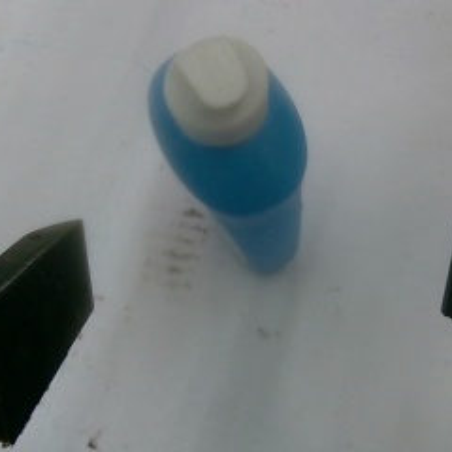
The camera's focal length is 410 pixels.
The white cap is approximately 3.1 cm in width.
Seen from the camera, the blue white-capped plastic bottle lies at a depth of 11.9 cm.
